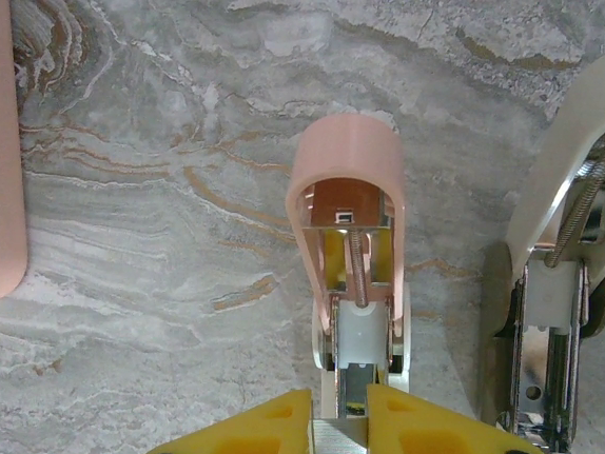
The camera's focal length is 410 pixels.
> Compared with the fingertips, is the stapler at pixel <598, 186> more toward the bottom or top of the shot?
top
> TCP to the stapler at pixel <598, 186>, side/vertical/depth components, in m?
right by 0.056 m, up by 0.047 m, forward by 0.016 m
